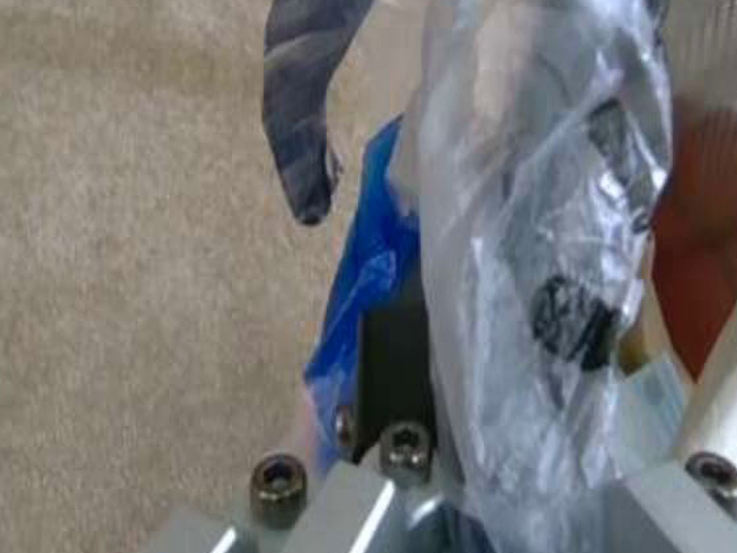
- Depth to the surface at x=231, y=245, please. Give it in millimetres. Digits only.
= 526
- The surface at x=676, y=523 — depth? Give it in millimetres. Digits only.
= 78
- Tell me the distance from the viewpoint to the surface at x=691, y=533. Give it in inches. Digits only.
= 3.0
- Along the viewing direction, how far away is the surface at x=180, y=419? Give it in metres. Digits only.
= 0.460
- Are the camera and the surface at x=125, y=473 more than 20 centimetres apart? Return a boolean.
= True
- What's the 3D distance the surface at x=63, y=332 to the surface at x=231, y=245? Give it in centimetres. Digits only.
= 13.4
